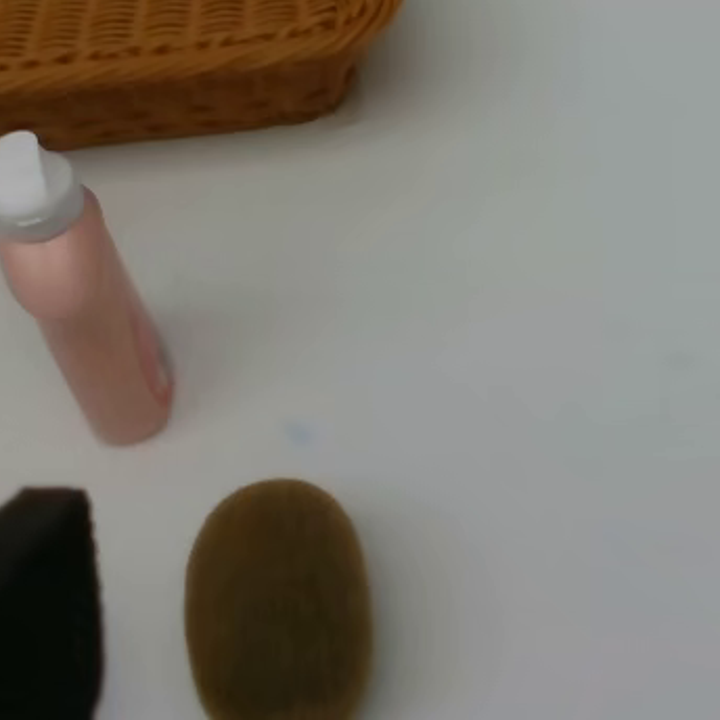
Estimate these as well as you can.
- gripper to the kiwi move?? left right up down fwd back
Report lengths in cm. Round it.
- left: 6 centimetres, then down: 16 centimetres, then forward: 20 centimetres
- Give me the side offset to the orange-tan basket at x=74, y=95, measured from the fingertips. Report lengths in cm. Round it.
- left: 16 centimetres
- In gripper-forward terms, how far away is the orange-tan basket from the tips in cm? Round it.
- 38 centimetres
